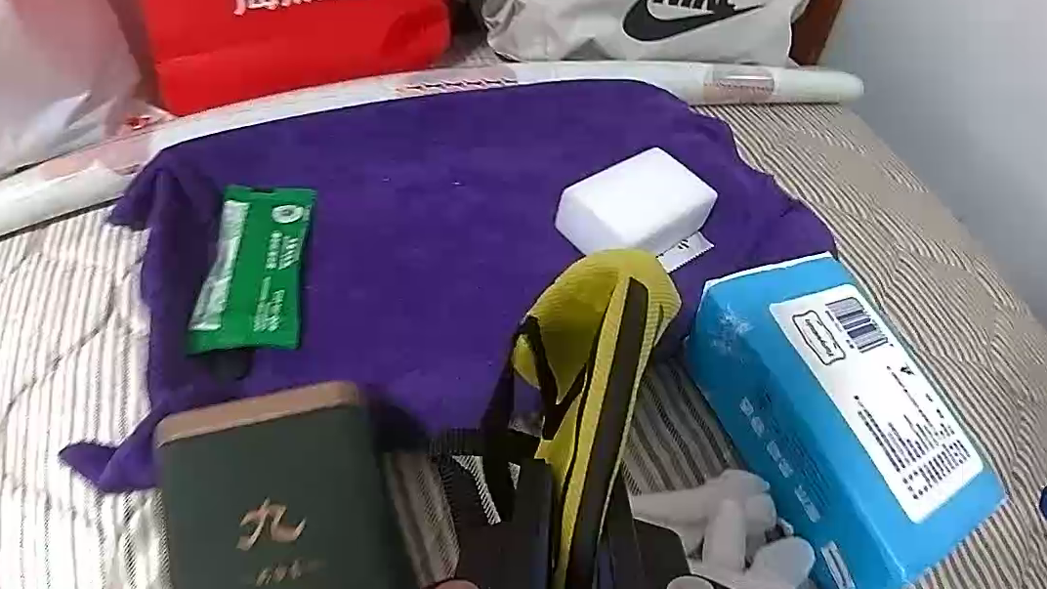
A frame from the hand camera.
Q: Tell me the width of the white sponge seen at <649, 203> in the real world. Round it. Reply in plain English.
A: To grasp the white sponge seen at <649, 203>, the gripper must open about 5 centimeters.
Q: Find which of the yellow cloth seen at <578, 313> and the purple towel seen at <432, 247> lies farther from the camera. Reply in plain English.
A: Of the pair the yellow cloth seen at <578, 313> and the purple towel seen at <432, 247>, the one farther out is the purple towel.
Q: what depth is the white sponge seen at <649, 203> at
Round it. Reply in plain English.
A: Relative to the camera, the white sponge seen at <649, 203> sits at a depth of 31 centimeters.
